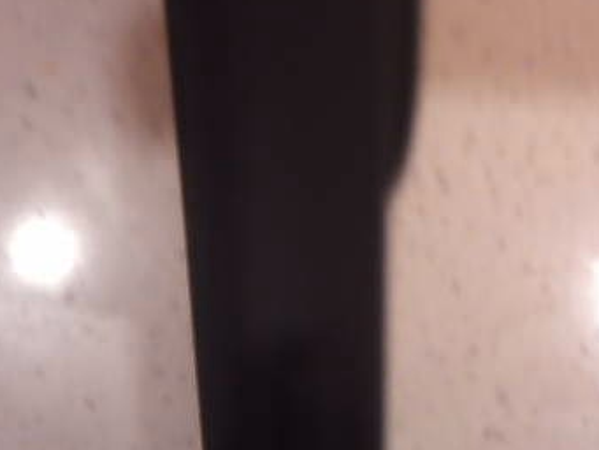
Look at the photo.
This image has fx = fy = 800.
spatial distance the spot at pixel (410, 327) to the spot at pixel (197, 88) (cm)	4.7
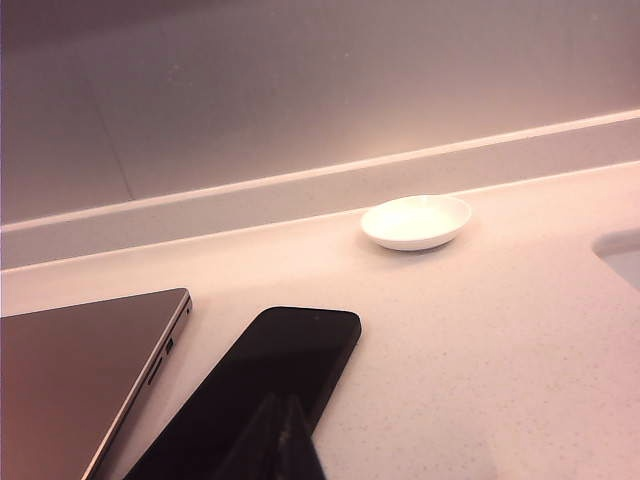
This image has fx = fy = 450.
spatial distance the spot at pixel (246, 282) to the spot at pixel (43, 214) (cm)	30.4
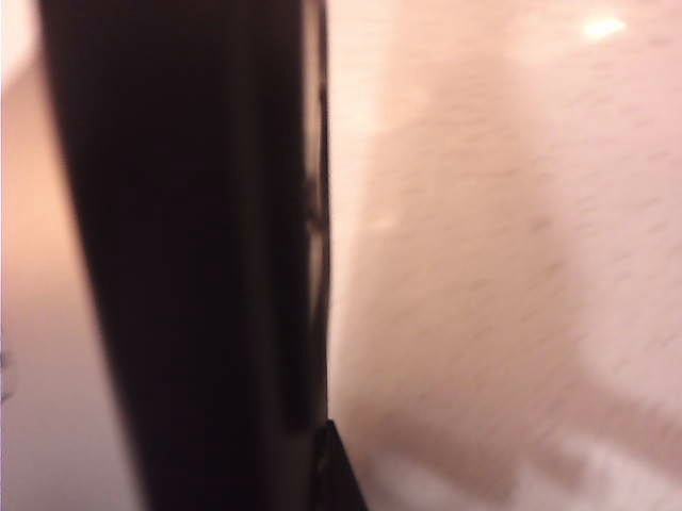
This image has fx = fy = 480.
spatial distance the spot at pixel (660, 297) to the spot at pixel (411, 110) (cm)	6.4
